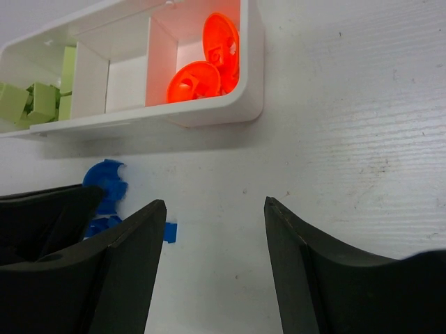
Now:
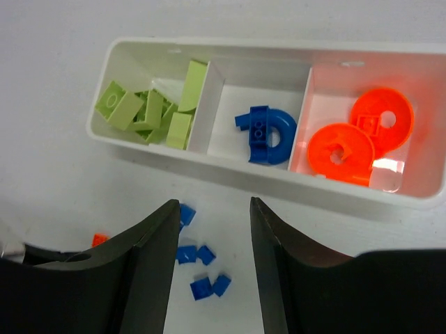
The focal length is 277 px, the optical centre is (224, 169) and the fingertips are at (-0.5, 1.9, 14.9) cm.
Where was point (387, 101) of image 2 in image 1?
[223, 28]
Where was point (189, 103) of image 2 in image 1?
[69, 84]
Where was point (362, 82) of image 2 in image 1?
[200, 18]
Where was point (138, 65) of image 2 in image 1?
[38, 67]
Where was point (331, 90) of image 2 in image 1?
[189, 38]
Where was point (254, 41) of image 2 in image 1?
[94, 7]
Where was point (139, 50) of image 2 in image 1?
[26, 51]
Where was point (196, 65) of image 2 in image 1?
[70, 49]
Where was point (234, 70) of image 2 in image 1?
[106, 46]
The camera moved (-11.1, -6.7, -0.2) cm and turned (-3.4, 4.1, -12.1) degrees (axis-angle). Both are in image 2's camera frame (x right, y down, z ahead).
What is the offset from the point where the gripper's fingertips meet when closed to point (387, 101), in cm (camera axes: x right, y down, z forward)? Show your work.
In image 1: (223, 28)
Lens distortion: small
With the camera's turn undone = (223, 28) rotated by (3.4, -4.1, 12.1) degrees = (235, 8)
Disparity in x = 235 - 387 = -152 px
Pixels from centre = 235 - 224 = 11 px
Depth = (focal length * move right - pixels from centre * move ahead) / disparity = (277 * (-11.1) - 11 * (-0.2)) / (-152) = (-3074.7 - (-2.2)) / (-152) = -3072.5 / (-152) = 20.2 cm
Right of the camera: about 12.1 cm
Down from the camera: about -5.0 cm
Offset = (right, down, depth) - fingertips = (12.1, -5.0, 20.2) - (-0.5, 1.9, 14.9) = (12.6, -6.9, 5.3) cm
Between the fingers? no
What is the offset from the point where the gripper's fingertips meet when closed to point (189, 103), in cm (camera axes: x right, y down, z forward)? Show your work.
In image 1: (69, 84)
Lens distortion: small
With the camera's turn undone = (69, 84) rotated by (3.4, -4.1, 12.1) degrees = (63, 27)
Disparity in x = 63 - 189 = -126 px
Pixels from centre = 63 - 224 = -161 px
Depth = (focal length * move right - pixels from centre * move ahead) / disparity = (277 * (-11.1) - (-161) * (-0.2)) / (-126) = (-3074.7 - 32.2) / (-126) = -3106.9 / (-126) = 24.7 cm
Right of the camera = (x - centre x) * depth / focal length = (189 - 224) * 24.7 / 277 = -3.1 cm
Down from the camera = (y - centre y) * depth / focal length = (103 - 169) * 24.7 / 277 = -5.9 cm
Offset = (right, down, depth) - fingertips = (-3.1, -5.9, 24.7) - (-0.5, 1.9, 14.9) = (-2.6, -7.8, 9.8) cm
Between the fingers? no
